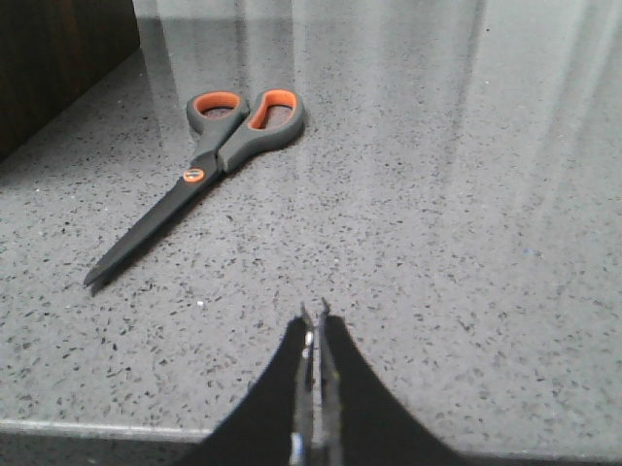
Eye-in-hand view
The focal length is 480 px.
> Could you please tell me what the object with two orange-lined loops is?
A pair of scissors
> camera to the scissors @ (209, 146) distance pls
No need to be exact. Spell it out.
twenty-eight centimetres
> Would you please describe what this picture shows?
A closed pair of dark scissors with grey and orange handles lies on a speckled grey surface, with the dark tips of a gripper pointing in from the bottom edge and a dark object at the upper left.
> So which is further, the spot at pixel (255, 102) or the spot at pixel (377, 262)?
the spot at pixel (255, 102)
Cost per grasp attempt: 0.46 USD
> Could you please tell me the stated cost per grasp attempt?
0.46 USD
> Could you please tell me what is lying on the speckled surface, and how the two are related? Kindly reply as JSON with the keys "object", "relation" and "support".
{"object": "scissors", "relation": "on", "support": "speckled grey surface"}
